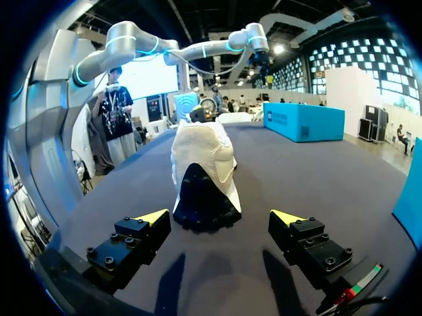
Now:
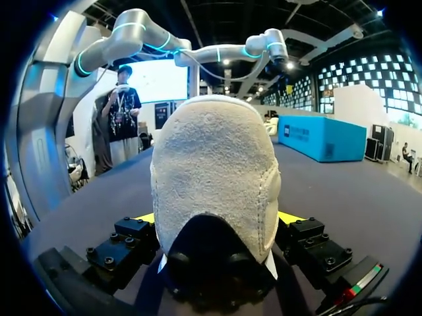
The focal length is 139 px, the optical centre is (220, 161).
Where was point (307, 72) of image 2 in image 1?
[298, 54]
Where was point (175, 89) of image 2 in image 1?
[165, 82]
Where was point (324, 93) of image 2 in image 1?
[316, 75]
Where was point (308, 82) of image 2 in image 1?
[299, 64]
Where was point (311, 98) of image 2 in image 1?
[303, 79]
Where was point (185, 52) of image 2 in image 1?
[173, 53]
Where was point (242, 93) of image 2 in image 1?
[232, 78]
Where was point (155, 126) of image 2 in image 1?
[148, 118]
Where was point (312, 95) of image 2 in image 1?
[304, 76]
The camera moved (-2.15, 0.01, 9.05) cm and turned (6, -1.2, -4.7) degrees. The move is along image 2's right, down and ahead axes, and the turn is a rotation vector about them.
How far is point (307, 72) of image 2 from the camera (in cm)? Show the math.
Match in image 1: (298, 54)
Lens distortion: too large to triangulate
Depth by eye ≈ 456.5 cm
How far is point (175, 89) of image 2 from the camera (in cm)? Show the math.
Match in image 1: (165, 82)
Lens distortion: too large to triangulate
Depth by eye ≈ 167.0 cm
